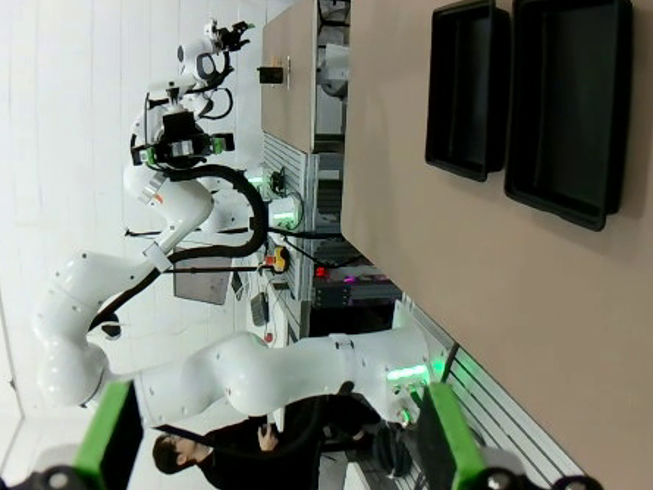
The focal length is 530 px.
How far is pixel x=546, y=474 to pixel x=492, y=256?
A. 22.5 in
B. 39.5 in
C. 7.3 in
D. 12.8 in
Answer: D. 12.8 in
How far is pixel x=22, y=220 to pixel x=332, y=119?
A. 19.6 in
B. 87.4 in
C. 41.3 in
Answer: B. 87.4 in
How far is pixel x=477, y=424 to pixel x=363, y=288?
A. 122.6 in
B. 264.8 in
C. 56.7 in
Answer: C. 56.7 in
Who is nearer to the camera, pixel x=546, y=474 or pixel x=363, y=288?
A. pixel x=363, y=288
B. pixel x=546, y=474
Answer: B. pixel x=546, y=474
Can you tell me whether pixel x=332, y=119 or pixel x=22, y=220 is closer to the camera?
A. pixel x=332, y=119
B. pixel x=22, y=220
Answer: A. pixel x=332, y=119
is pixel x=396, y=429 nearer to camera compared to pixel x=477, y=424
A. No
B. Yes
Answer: A. No
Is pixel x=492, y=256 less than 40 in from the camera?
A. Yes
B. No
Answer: A. Yes
